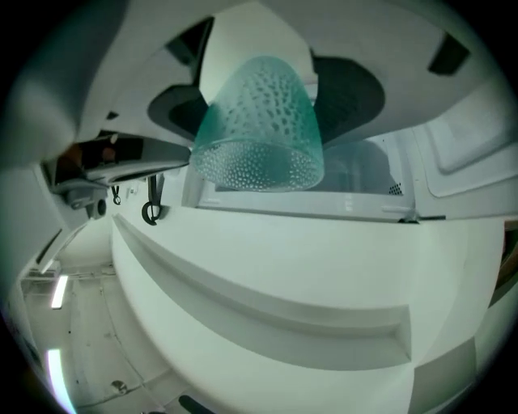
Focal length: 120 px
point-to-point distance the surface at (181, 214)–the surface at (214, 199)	662 mm
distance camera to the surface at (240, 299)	470 mm
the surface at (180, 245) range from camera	684 mm
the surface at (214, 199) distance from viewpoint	202 mm
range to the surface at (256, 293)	446 mm
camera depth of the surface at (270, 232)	452 mm
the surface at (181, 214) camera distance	706 mm
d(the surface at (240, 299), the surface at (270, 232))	346 mm
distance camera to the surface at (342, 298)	315 mm
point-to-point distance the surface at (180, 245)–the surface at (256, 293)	560 mm
